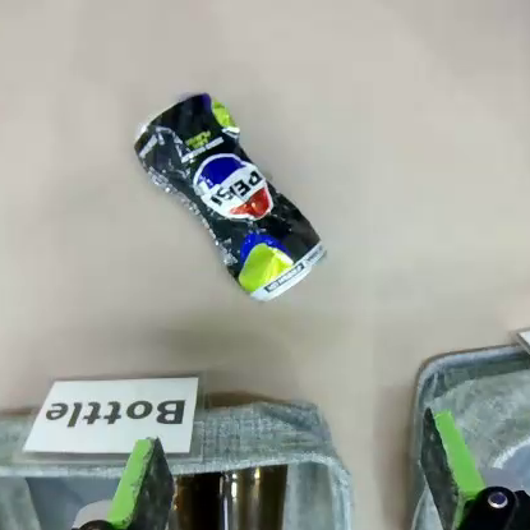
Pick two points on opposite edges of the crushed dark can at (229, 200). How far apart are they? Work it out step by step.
Actual size ≈ 12.5 cm
Endpoints: (165, 111), (291, 285)
Size in pixels = sqrt((291 - 165)^2 + (285 - 111)^2) = 215 px
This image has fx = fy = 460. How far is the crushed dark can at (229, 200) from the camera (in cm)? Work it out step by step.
Depth = focal length * actual size / size in pixels = 460 * 12.5 / 215 = 26.7 cm
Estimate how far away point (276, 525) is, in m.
0.306
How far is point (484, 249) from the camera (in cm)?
32.8
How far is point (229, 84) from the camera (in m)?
0.293
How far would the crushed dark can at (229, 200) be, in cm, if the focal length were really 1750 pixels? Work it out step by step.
Depth = focal length * actual size / size in pixels = 1750 * 12.5 / 215 = 101.7 cm
